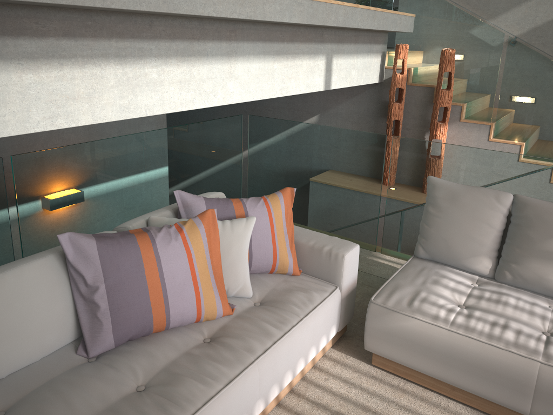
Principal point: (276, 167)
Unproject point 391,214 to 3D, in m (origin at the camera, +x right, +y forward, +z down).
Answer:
(0.91, 3.77, 0.37)

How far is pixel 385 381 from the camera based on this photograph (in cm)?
243

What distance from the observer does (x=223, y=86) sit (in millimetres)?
3314

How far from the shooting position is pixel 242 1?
2.87 meters

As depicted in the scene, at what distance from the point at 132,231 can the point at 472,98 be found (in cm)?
432

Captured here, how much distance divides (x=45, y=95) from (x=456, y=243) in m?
2.33

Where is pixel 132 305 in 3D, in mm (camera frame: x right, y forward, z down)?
(-593, 1965, 566)

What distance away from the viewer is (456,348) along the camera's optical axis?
2.20 m

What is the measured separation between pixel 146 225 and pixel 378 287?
1.77 meters

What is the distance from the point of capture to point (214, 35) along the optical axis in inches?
124

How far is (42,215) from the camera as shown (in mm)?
2911

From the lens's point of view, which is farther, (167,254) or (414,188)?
(414,188)

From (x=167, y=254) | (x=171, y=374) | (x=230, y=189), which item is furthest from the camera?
(x=230, y=189)

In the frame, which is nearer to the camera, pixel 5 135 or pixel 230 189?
pixel 5 135

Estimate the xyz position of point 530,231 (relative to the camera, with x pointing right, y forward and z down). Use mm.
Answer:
(1368, 2570, 345)

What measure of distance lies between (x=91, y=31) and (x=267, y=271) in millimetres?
1551

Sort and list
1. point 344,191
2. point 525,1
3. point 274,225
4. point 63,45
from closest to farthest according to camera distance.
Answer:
point 63,45, point 274,225, point 344,191, point 525,1

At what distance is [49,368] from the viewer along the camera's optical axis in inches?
73.8

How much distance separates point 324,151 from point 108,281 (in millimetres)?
2398

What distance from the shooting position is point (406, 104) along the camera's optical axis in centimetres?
560

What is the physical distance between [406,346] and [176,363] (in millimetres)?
1134

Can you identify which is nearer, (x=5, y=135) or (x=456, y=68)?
(x=5, y=135)

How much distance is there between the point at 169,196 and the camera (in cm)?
378
